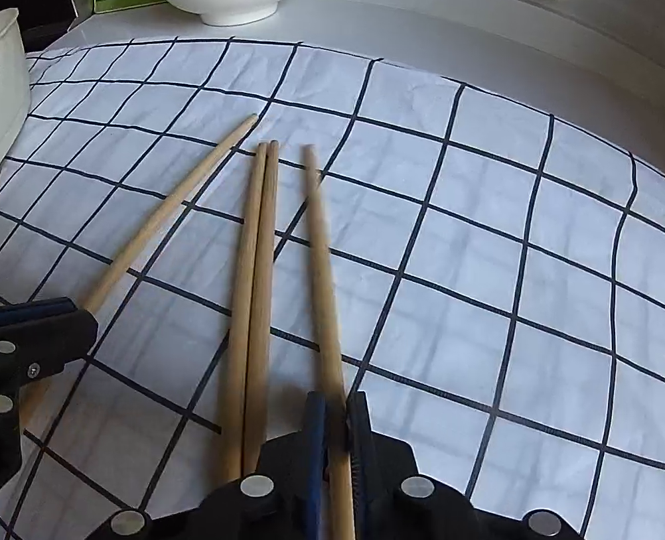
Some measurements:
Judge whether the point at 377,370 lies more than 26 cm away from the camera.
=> Nope
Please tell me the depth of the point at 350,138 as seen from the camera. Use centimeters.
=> Approximately 19.3 cm
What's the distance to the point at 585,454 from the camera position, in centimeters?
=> Approximately 11.3 cm
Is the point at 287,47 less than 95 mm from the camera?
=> Nope
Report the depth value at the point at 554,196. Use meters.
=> Approximately 0.170 m
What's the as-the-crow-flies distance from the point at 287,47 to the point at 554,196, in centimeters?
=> Approximately 16.3 cm
